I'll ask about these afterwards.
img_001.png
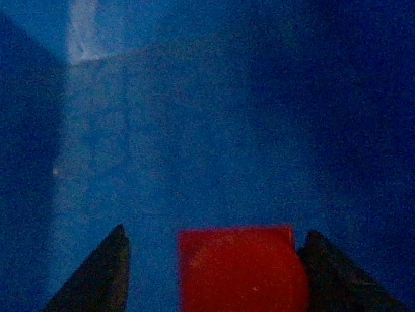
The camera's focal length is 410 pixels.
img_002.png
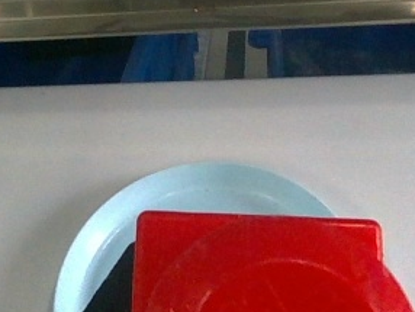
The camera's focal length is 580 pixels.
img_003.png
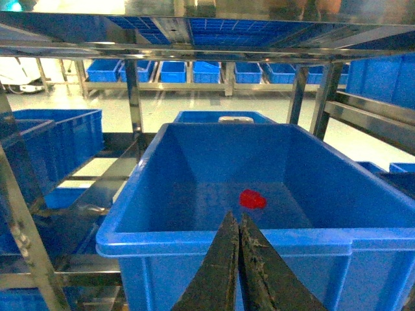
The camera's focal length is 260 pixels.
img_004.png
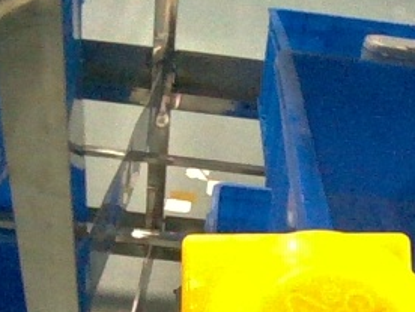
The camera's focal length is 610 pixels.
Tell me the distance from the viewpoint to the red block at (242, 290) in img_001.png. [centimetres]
approx. 8.7 centimeters
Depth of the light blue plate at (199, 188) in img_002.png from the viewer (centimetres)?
approx. 40.7 centimeters
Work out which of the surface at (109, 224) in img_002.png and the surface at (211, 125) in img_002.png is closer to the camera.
the surface at (109, 224) in img_002.png
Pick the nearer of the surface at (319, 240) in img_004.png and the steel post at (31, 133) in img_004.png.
the surface at (319, 240) in img_004.png
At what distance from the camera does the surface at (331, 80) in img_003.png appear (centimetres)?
approx. 96.6 centimeters
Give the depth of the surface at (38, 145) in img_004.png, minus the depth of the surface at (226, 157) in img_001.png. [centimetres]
5.1 centimeters
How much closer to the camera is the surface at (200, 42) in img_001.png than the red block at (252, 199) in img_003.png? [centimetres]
24.5 centimeters
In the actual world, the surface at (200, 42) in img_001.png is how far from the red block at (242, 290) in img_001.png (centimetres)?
approx. 30.6 centimeters
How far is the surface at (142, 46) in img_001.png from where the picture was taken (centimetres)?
approx. 36.8 centimeters
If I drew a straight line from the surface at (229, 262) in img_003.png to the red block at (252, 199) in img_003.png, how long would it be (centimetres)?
approx. 54.8 centimeters
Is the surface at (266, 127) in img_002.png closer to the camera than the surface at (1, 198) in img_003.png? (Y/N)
N
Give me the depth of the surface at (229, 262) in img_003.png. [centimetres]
approx. 7.1 centimeters
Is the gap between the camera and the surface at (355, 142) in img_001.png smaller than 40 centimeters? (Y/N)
Y
